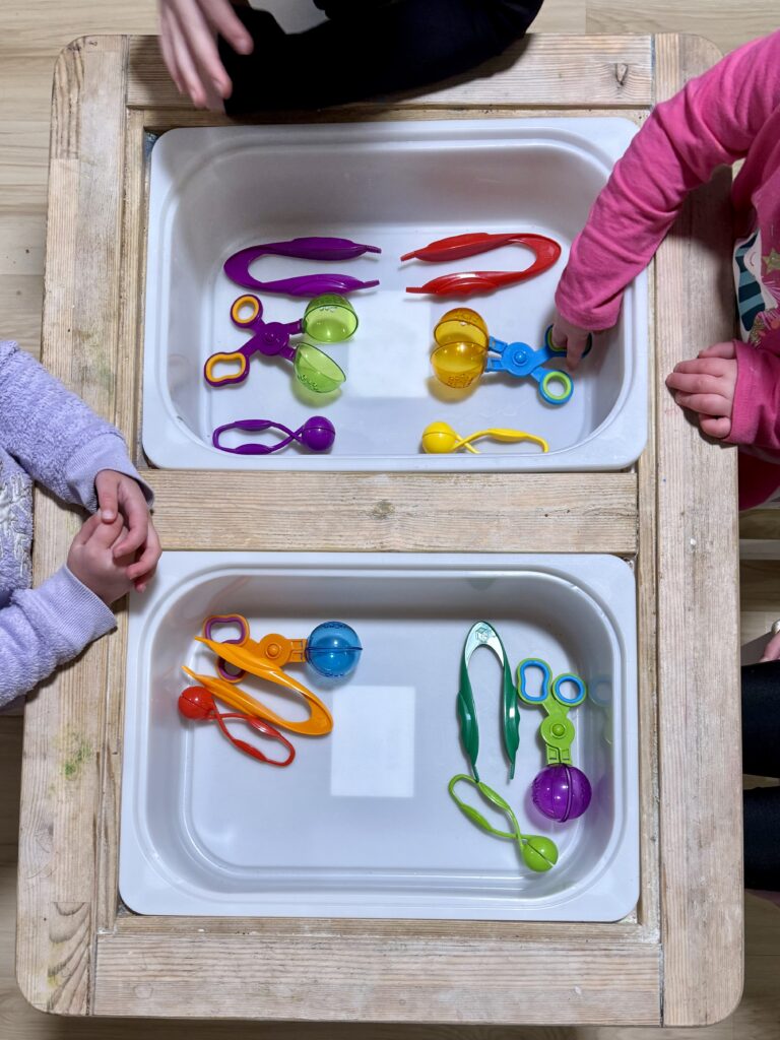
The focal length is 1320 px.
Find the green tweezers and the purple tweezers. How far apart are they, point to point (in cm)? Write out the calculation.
Green tweezers: pixel (467, 698), depth ~ 117.0 cm
Purple tweezers: pixel (304, 254), depth ~ 124.1 cm
Offset in the image plane ~ 43.5 cm
Depth offset = 124.1 - 117.0 = 7.1 cm
Straight-line distance = sqrt(offset in the image plane**2 + depth offset**2) = sqrt(43.5**2 + 7.1**2) = 44.1 cm
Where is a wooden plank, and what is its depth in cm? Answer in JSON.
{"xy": [700, 610], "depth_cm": 103.9}
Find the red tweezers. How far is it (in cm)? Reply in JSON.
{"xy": [481, 276], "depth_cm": 122.1}
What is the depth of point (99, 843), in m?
1.041
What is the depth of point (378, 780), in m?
1.178
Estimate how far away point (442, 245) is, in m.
1.222
